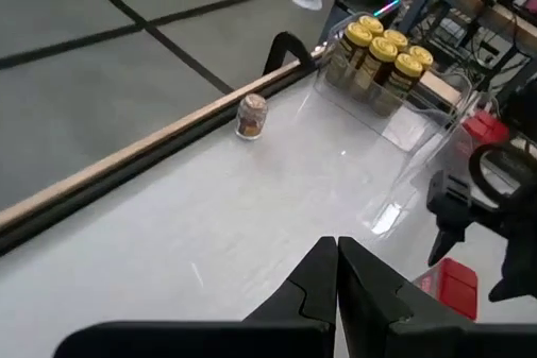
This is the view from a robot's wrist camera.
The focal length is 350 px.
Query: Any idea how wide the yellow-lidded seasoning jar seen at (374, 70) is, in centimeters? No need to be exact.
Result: 5
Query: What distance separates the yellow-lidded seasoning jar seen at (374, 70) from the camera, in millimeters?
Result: 602
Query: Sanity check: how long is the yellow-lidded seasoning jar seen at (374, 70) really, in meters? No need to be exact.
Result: 0.11
